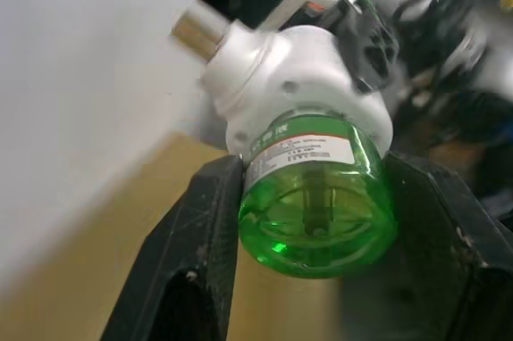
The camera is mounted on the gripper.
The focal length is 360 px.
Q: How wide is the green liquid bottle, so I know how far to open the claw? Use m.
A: roughly 0.036m
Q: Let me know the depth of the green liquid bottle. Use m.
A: roughly 0.085m
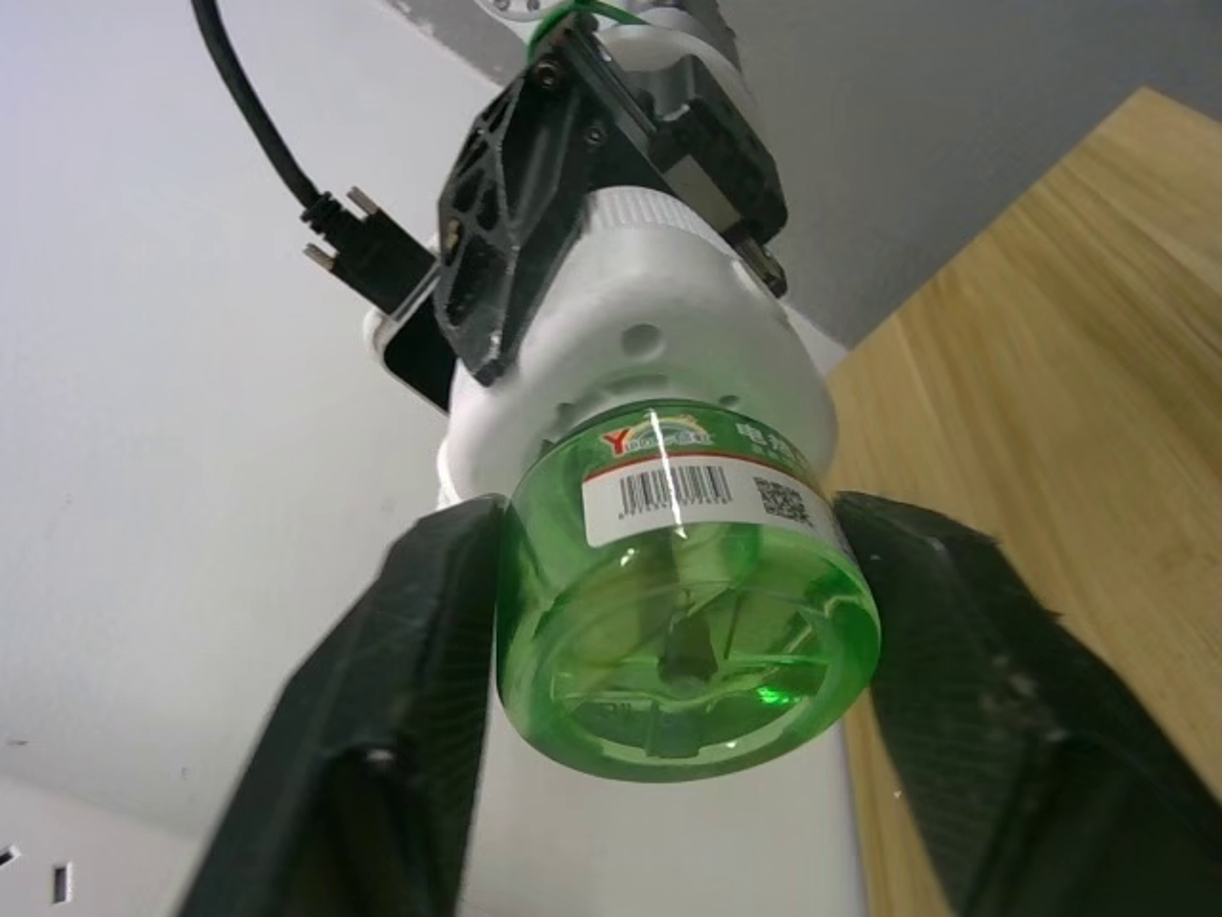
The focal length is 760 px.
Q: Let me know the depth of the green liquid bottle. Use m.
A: roughly 0.078m
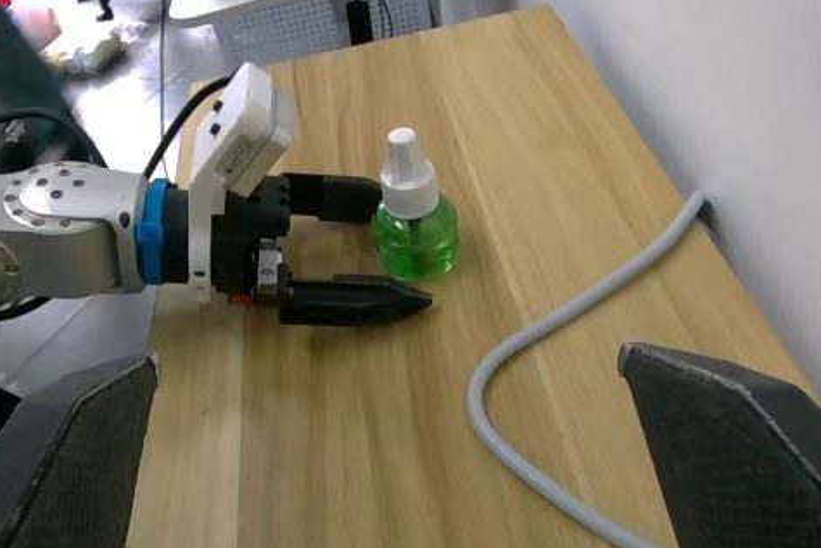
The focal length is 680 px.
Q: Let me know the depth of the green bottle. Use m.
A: roughly 0.333m
